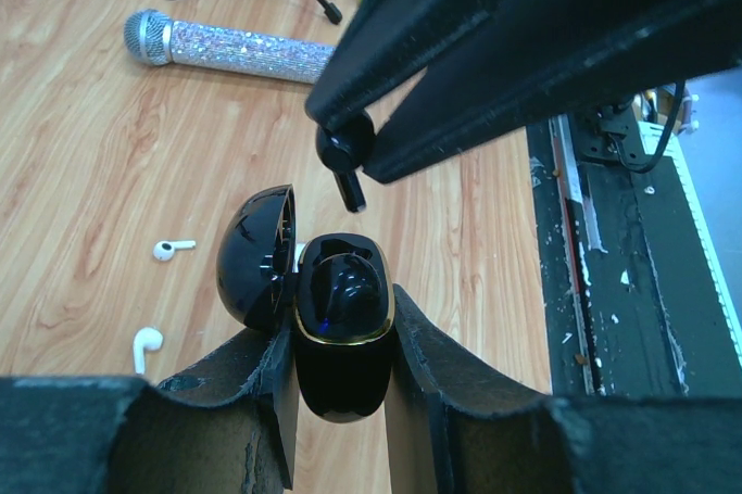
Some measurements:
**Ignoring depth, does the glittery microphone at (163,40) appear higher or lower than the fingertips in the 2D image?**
In the 2D image, the glittery microphone at (163,40) appears higher than the fingertips.

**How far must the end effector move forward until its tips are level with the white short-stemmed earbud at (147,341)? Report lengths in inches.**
2.6 in in the pointing direction.

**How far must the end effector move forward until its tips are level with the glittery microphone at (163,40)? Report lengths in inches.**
13.5 in in the pointing direction.

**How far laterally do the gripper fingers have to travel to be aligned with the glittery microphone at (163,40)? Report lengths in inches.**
About 7.0 in left.

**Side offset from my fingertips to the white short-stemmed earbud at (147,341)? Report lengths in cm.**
About 13.8 cm left, I think.

